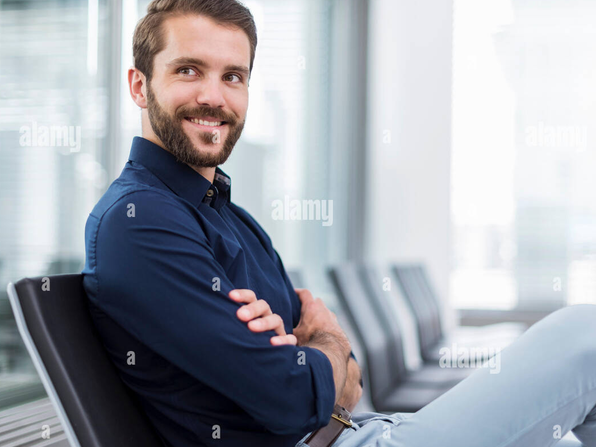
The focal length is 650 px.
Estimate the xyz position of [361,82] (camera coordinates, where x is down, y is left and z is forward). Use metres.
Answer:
(-1.13, -0.50, 5.22)

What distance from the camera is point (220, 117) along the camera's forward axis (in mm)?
1200

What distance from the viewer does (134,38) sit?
1.24 m

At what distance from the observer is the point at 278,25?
3.96m

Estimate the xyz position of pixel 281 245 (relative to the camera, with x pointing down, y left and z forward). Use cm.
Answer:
(13, 10, 391)

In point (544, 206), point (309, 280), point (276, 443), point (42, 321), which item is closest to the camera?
point (42, 321)

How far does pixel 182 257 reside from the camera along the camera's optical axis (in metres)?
0.99

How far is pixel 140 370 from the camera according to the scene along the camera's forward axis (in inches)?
40.0

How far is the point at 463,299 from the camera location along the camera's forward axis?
17.2ft

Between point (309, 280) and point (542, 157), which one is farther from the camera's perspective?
point (542, 157)

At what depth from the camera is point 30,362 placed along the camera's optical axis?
1.80m

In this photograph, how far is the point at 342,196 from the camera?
5000 millimetres

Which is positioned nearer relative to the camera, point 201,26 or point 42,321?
point 42,321

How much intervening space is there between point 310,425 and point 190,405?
19 centimetres

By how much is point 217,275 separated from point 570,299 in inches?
186

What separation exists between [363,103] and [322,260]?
1410 millimetres

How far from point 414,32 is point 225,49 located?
434 centimetres

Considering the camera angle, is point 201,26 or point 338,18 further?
point 338,18

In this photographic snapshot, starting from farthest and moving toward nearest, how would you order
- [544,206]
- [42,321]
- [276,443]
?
[544,206], [276,443], [42,321]

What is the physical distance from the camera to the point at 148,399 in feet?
3.42

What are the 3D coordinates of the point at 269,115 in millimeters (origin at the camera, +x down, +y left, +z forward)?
(-628, 168, 3791)

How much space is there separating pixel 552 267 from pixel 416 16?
7.40 ft

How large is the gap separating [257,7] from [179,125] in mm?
2704
